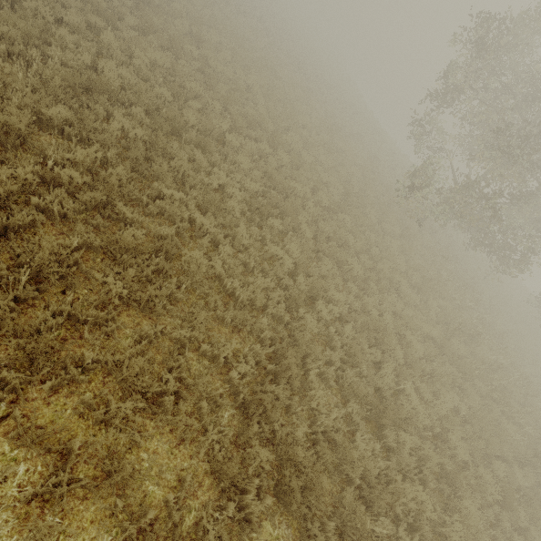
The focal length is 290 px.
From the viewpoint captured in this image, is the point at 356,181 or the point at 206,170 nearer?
the point at 206,170

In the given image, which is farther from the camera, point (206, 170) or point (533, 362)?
point (533, 362)

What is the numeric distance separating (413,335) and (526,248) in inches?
388

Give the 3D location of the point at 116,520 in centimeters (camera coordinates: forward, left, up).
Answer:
(318, 175, -284)

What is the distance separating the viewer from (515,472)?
27.5ft

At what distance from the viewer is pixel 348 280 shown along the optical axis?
9.52 metres

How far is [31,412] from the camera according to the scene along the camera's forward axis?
3279mm

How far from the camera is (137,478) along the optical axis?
10.8ft

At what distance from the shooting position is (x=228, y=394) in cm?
488

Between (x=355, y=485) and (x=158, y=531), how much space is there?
3.53 meters

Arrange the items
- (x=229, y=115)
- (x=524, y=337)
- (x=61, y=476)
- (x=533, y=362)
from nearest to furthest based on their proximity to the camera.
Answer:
(x=61, y=476), (x=229, y=115), (x=533, y=362), (x=524, y=337)

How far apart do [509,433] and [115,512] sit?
11.6m

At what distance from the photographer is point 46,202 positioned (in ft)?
15.1

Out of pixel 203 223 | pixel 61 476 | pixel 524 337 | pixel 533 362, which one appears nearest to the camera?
pixel 61 476

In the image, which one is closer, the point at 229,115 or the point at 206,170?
the point at 206,170

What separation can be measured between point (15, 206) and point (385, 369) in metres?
7.99

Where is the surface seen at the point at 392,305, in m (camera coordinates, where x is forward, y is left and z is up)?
(9.85, -4.08, -1.19)

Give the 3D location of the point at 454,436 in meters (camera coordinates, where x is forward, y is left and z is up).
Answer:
(7.13, -4.46, -4.06)

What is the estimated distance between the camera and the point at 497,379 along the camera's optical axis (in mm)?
10723

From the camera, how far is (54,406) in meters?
3.43

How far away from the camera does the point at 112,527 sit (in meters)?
3.14

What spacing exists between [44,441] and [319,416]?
164 inches
